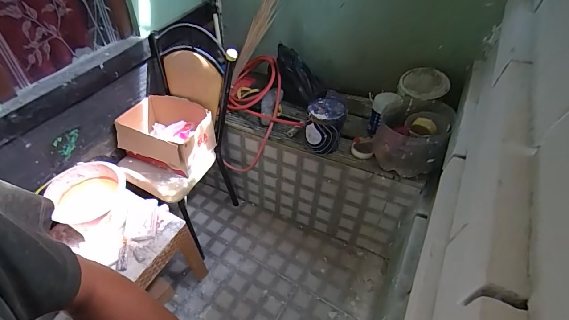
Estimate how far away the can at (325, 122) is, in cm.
132.7
